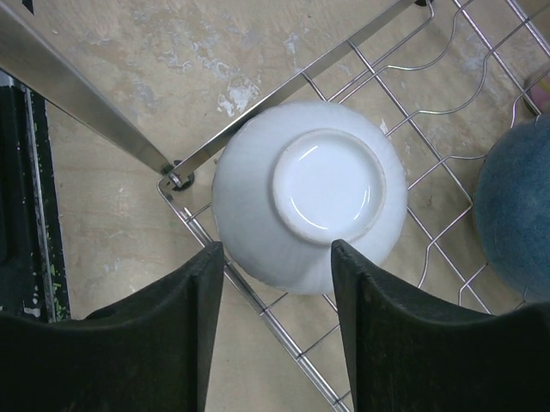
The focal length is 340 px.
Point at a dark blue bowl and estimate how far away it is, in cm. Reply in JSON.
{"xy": [512, 189], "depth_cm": 20.4}
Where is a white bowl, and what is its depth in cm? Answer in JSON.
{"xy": [310, 176], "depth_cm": 15.8}
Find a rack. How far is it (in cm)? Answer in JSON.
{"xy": [495, 66], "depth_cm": 29.5}
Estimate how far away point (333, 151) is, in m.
0.16
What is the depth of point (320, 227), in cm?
15.7
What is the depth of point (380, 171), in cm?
16.1
